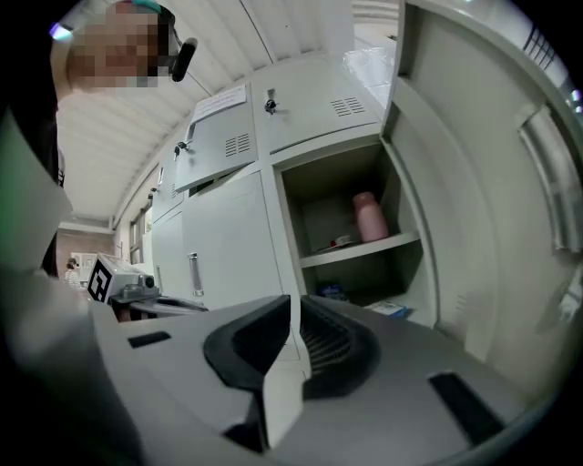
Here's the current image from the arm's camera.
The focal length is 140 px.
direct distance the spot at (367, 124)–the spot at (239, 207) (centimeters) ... 34.1
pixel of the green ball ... not in view
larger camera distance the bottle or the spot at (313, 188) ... spot at (313, 188)
